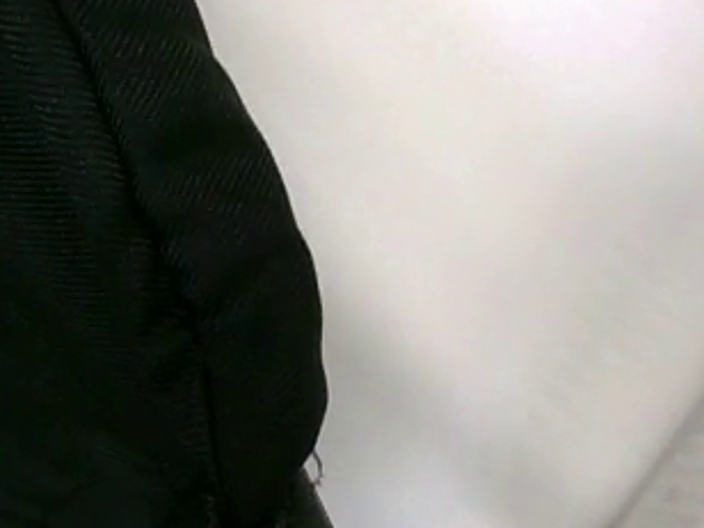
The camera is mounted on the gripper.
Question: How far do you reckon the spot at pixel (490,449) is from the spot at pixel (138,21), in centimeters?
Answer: 24.6

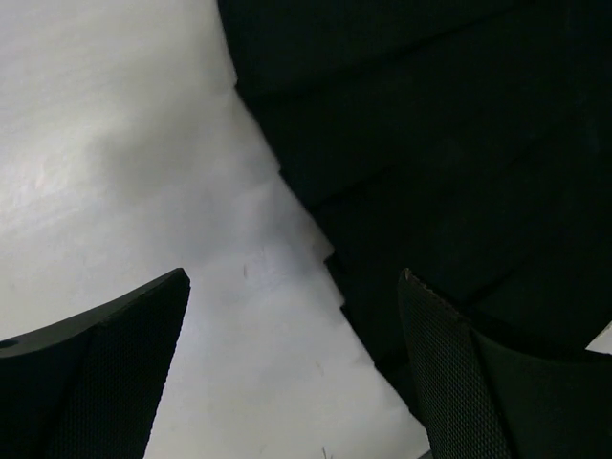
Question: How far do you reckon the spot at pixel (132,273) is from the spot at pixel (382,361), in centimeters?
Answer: 20.6

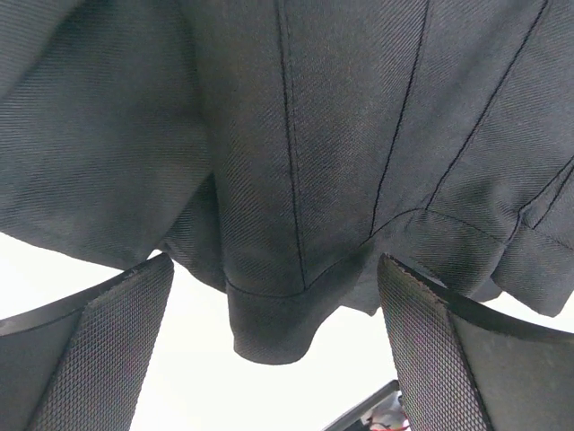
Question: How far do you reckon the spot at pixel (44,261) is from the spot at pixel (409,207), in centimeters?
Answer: 17.7

